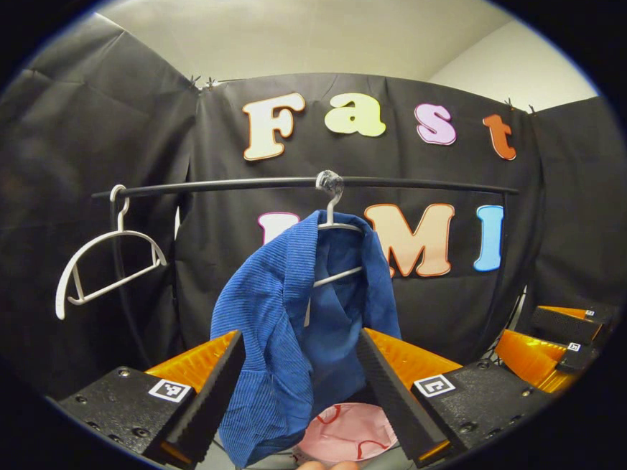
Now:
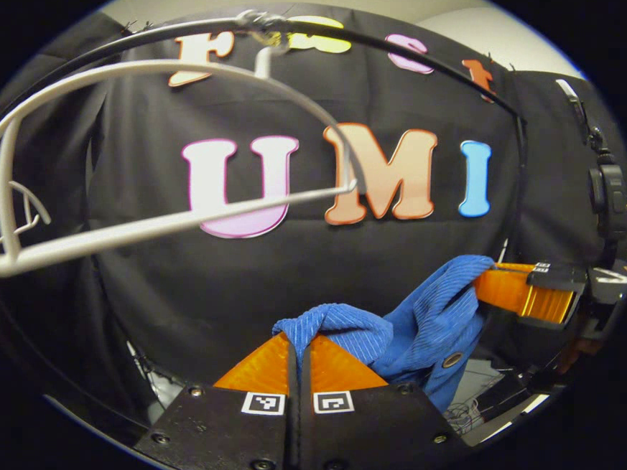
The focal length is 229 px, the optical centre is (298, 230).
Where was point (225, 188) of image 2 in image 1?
hidden
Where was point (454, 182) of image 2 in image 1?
[470, 243]
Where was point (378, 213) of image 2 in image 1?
[405, 273]
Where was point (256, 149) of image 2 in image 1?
hidden
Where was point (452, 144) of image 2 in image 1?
[469, 209]
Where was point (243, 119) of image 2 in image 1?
[302, 193]
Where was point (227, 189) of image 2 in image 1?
hidden
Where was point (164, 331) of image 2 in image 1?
hidden
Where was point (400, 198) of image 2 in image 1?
[422, 260]
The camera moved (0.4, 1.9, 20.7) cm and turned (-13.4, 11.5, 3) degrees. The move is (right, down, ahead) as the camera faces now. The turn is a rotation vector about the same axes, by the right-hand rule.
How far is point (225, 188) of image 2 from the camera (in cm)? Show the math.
Same point in image 1: hidden, so can't triangulate
Depth by eye ≈ 58.0 cm
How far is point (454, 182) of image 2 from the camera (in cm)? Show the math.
Same point in image 1: (470, 243)
Lens distortion: too large to triangulate
Depth by eye ≈ 58.1 cm
